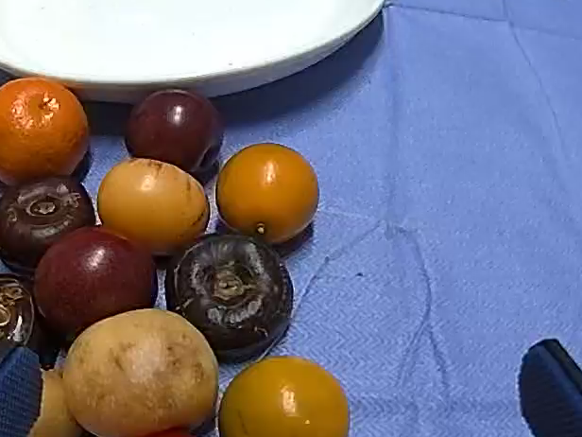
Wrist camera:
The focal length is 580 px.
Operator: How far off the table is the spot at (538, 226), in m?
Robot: 0.000
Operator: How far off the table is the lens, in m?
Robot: 0.178
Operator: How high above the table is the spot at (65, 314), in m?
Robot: 0.025
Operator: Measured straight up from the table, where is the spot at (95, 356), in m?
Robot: 0.042
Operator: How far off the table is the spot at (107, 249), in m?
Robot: 0.034
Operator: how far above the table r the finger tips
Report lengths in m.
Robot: 0.059
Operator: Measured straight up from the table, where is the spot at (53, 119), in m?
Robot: 0.032
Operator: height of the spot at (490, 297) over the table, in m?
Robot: 0.000
